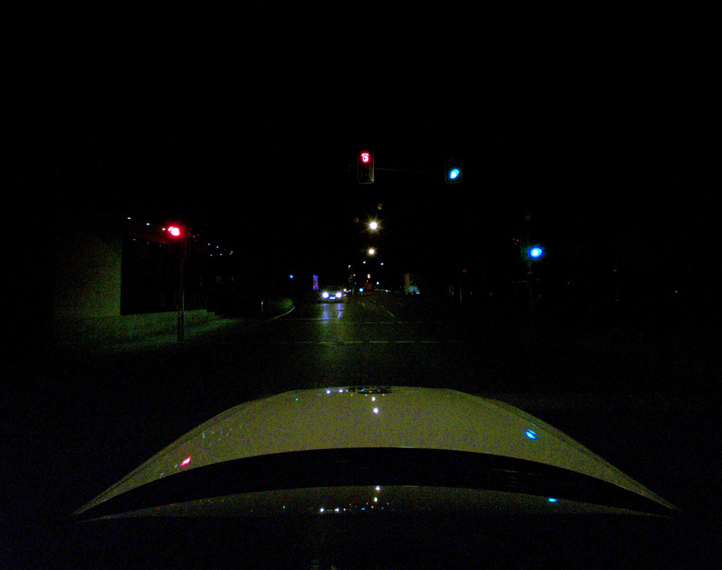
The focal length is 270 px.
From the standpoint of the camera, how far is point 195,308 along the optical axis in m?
10.5

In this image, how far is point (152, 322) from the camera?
8378mm

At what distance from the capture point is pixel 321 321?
11839 mm

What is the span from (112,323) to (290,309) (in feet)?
32.1

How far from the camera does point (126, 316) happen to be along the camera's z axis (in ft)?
24.6

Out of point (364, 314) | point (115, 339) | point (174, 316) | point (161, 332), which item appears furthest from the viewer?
point (364, 314)

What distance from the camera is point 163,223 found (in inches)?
289

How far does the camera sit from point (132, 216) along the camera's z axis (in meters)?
6.61

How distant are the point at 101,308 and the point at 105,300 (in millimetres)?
226

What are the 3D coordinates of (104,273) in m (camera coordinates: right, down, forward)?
(-6.68, -0.25, 6.91)

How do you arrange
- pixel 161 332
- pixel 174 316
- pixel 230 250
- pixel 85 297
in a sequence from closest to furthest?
pixel 85 297
pixel 161 332
pixel 174 316
pixel 230 250

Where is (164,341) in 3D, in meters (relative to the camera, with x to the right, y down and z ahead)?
(-5.56, 1.58, 7.43)

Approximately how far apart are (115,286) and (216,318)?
15.6ft

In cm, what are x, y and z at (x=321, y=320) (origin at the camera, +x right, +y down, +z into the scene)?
(-202, 166, 1228)

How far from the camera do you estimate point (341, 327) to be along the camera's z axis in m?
10.0

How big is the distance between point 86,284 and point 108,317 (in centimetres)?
102

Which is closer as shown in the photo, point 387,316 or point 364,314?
point 387,316

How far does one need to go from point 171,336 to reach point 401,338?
6.80 m

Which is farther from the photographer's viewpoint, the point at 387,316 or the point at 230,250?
the point at 387,316

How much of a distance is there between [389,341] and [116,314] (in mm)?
7342

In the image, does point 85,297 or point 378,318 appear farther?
point 378,318

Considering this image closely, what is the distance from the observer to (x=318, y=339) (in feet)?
25.2

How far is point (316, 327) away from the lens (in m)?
10.2
